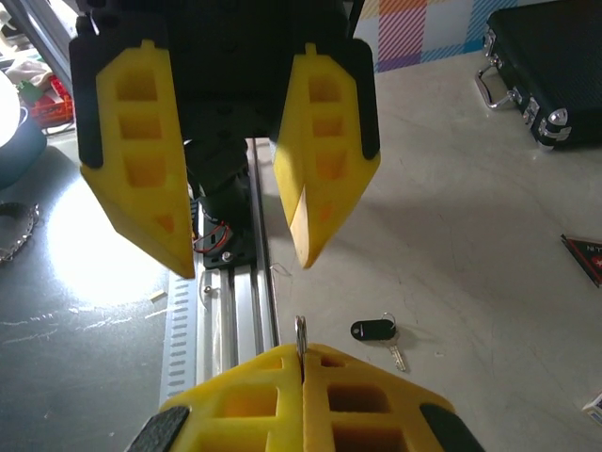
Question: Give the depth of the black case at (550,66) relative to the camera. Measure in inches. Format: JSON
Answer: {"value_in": 20.4}

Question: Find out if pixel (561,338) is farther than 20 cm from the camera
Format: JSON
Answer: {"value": true}

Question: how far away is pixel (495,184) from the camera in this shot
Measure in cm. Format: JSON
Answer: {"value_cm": 49.6}

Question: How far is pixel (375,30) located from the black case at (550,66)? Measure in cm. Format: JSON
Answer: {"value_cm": 30.1}

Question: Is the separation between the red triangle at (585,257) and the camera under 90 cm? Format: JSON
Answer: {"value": true}

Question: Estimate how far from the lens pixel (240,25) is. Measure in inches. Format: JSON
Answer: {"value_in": 4.8}

